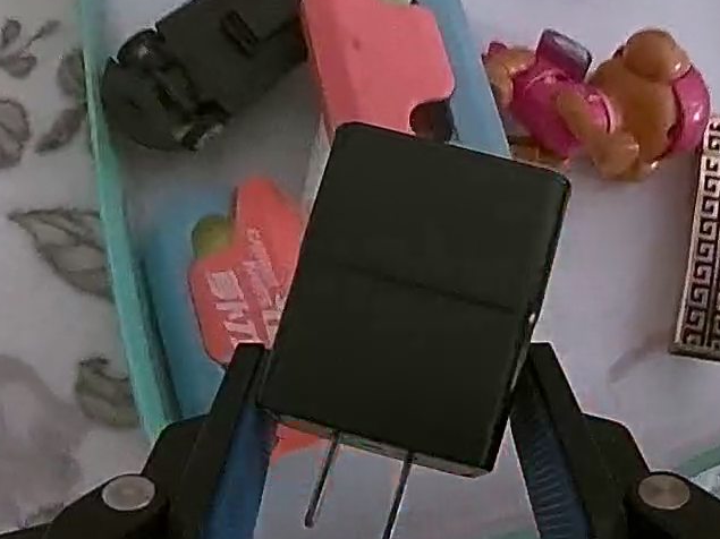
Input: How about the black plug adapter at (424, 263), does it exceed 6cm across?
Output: No
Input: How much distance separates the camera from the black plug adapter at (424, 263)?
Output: Approximately 0.108m
